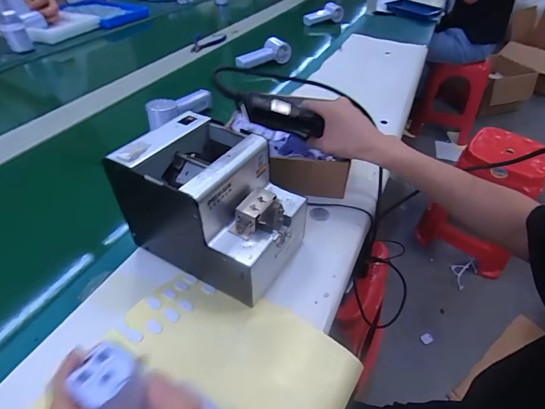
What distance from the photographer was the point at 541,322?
1.13 m

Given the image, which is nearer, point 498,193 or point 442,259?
point 498,193

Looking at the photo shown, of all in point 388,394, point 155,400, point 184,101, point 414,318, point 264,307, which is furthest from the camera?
point 414,318

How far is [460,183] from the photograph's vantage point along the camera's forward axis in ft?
1.38

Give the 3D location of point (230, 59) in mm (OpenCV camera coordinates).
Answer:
(-135, -481, 1143)

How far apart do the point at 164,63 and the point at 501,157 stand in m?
1.20

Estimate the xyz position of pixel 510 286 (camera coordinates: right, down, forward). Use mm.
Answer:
(941, 324, 1244)

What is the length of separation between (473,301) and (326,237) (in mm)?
1102

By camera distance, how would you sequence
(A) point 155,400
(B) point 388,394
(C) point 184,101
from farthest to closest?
(B) point 388,394
(C) point 184,101
(A) point 155,400

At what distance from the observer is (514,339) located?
110.0 centimetres

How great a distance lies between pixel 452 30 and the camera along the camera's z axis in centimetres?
179.4

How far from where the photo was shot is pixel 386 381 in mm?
1090

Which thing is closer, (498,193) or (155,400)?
(155,400)

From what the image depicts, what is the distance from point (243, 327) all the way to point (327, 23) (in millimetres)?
1306

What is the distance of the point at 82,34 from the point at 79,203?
668mm

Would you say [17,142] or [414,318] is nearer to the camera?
[17,142]

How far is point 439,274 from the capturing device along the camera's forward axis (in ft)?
4.45

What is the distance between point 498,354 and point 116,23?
1.68 metres

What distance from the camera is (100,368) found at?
19.9cm

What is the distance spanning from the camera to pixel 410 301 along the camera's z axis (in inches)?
48.75

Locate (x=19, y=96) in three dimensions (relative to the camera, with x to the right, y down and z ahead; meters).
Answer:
(-0.838, -0.362, 1.226)

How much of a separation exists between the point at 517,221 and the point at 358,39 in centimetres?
94.0

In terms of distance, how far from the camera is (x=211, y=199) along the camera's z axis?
1.104 ft
